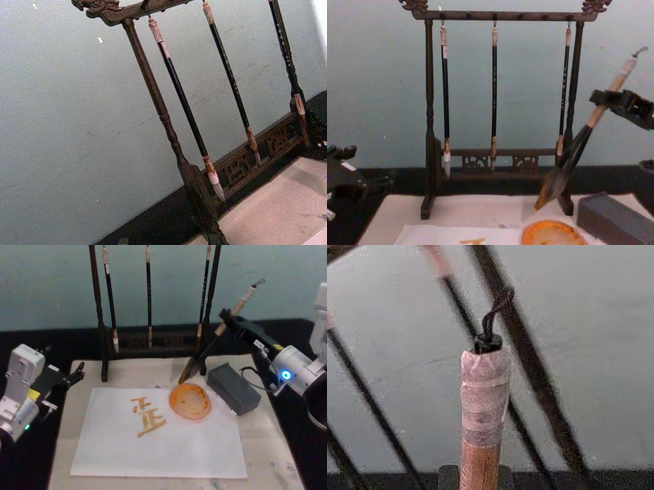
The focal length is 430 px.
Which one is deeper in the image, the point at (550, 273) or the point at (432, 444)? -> the point at (432, 444)
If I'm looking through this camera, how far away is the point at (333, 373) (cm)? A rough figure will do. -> 66 cm
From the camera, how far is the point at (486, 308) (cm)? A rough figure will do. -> 46 cm
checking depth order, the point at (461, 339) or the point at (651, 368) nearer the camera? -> the point at (651, 368)
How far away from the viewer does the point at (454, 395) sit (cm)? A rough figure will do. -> 55 cm
